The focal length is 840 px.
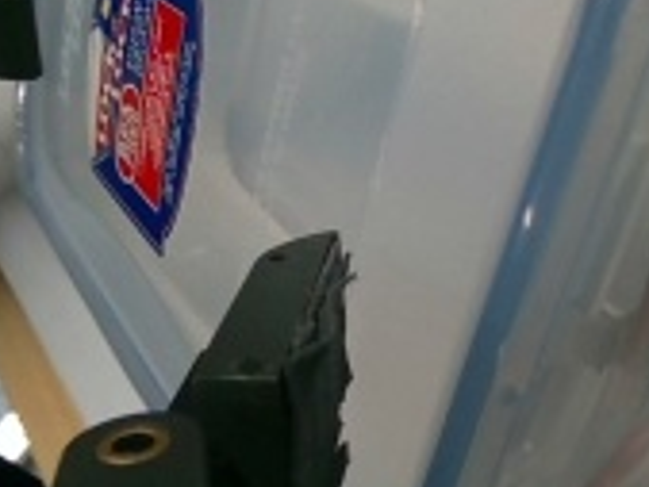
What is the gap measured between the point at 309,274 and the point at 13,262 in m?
0.264

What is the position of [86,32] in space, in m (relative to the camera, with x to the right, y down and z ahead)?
(-0.059, -0.053, 0.221)

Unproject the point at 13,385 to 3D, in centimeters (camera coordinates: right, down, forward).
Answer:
(-10.2, 4.8, 29.5)

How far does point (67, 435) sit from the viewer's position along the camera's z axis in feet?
0.875

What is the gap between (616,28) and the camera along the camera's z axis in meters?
0.072

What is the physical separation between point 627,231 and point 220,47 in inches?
4.29

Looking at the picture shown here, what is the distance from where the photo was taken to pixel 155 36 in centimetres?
19.3

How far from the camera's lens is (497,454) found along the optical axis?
0.292ft

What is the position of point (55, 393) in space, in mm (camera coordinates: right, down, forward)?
(-84, 48, 280)

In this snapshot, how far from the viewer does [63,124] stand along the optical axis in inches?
9.37

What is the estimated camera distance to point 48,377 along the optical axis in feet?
0.937

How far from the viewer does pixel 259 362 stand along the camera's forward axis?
7.4 centimetres

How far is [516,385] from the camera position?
85 millimetres

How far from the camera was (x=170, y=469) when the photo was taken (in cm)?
6.6
